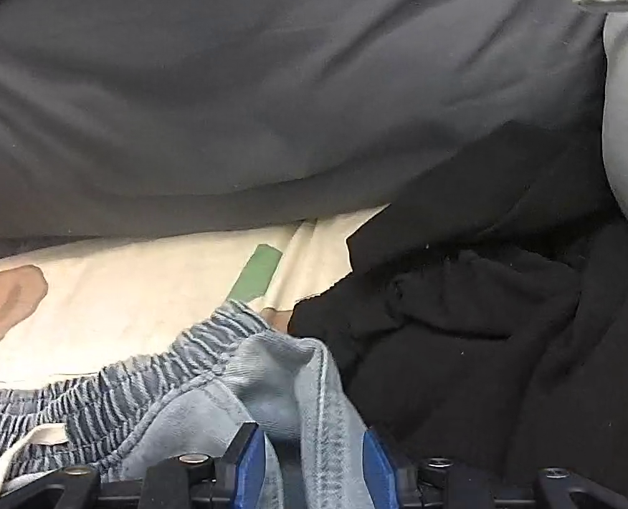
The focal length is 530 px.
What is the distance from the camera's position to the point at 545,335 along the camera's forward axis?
216mm

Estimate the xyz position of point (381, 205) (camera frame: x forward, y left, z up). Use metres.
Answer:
(0.332, -0.042, 0.031)

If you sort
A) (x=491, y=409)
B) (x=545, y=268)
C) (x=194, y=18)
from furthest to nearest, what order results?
(x=194, y=18) → (x=545, y=268) → (x=491, y=409)

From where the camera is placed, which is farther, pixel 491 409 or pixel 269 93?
pixel 269 93

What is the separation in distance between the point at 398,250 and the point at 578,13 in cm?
16.4

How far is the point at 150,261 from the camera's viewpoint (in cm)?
34.7

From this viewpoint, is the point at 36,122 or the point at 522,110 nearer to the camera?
the point at 522,110

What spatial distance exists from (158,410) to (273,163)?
0.579ft

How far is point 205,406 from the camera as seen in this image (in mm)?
205

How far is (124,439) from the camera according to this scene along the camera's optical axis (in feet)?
0.719

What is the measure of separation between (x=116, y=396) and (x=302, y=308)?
11.2 centimetres

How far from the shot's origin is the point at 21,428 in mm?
239

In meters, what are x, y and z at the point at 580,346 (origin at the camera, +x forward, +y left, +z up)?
(0.207, -0.114, -0.037)

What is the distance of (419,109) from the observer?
0.282 meters

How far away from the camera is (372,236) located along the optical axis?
11.14 inches

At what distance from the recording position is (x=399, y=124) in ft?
0.954

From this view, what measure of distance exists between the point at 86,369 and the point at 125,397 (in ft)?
0.240

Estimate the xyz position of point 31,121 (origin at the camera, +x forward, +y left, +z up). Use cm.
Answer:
(31.1, 18.5, 9.2)

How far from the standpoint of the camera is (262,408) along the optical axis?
22.1cm

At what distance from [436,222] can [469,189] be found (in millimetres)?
24

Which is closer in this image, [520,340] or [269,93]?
[520,340]

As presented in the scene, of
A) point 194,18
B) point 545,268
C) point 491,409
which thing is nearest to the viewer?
point 491,409

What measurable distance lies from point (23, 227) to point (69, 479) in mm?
347
